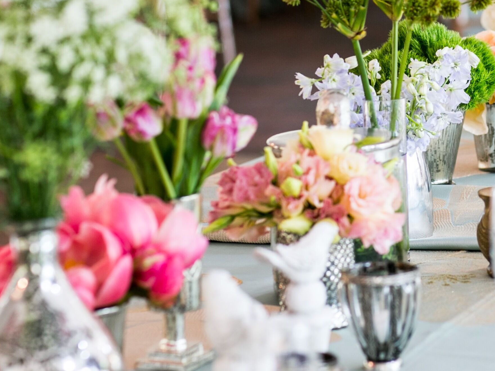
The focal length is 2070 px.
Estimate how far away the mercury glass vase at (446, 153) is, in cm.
293.6
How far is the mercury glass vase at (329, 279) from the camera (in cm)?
235.6
